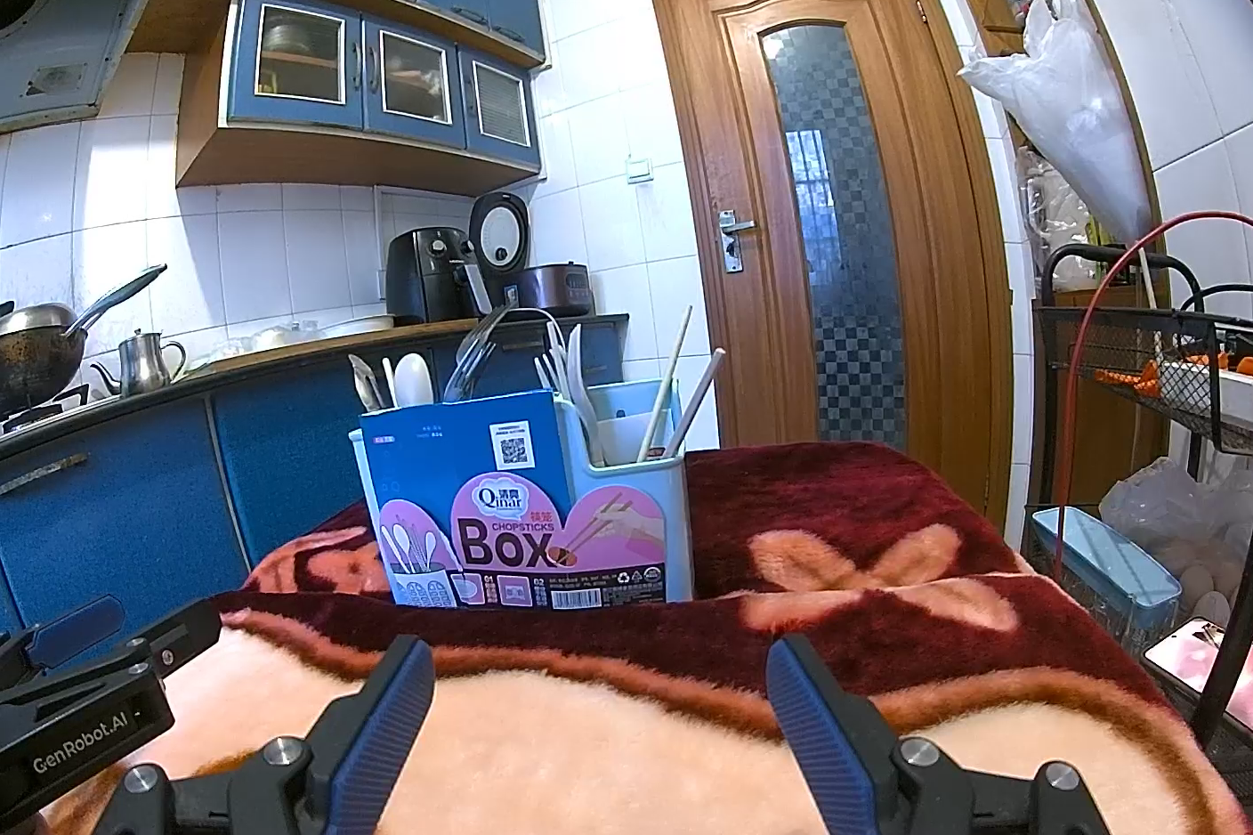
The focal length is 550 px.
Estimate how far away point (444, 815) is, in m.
0.15
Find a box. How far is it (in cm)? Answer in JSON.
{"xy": [489, 505], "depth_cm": 27.9}
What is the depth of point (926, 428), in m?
1.28
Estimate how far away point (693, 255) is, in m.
1.46
